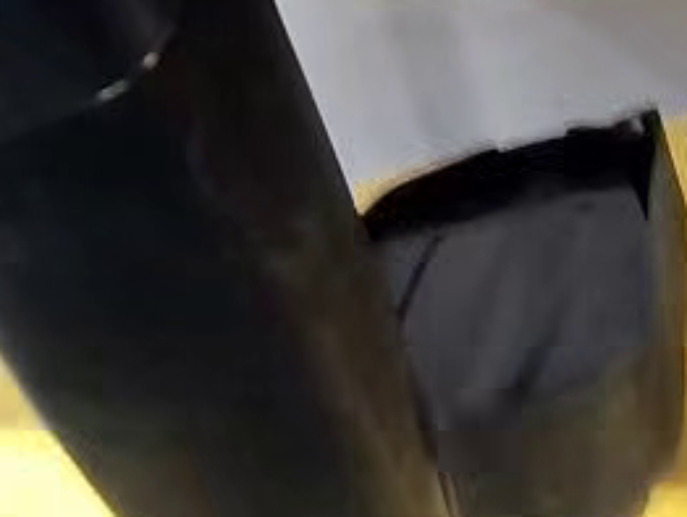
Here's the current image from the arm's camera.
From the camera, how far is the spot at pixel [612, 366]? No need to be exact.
The spot at pixel [612, 366] is at a depth of 167 mm.

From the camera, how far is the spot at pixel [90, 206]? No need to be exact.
The spot at pixel [90, 206] is at a depth of 61 mm.

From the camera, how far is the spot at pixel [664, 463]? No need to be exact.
The spot at pixel [664, 463] is at a depth of 176 mm.

